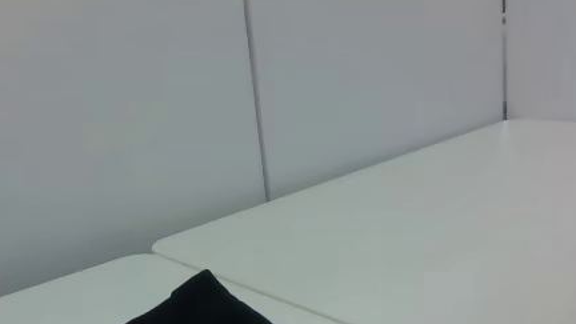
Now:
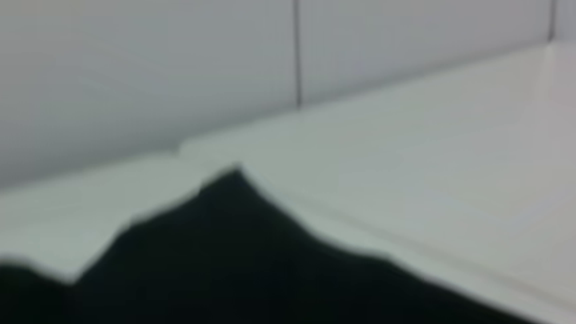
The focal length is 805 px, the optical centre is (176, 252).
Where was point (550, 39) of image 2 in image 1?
[504, 117]
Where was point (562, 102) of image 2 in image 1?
[519, 180]
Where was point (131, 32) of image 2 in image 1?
[99, 140]
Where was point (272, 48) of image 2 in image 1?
[237, 145]
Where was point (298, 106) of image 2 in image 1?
[266, 197]
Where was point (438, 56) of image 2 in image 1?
[398, 141]
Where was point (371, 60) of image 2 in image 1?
[334, 150]
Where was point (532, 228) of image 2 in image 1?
[498, 314]
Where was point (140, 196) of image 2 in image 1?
[116, 301]
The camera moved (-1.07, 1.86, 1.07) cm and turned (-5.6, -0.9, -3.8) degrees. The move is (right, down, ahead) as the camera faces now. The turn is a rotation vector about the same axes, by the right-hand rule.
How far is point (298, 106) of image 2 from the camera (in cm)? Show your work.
Match in image 1: (266, 197)
Lens distortion: small
Corrected for the turn = (266, 197) rotated by (5.6, 0.9, 3.8) degrees = (286, 124)
Shift in y = 124 − 106 = 18 px
Pixels from centre = 124 − 252 = -128 px
Depth = (focal length × move down − pixels from centre × move ahead) / shift = (805 × 1.86 − (-128) × 1.07) / 18 = (1497.3 − (-136.96)) / 18 = 1634.26 / 18 = 90.8 cm
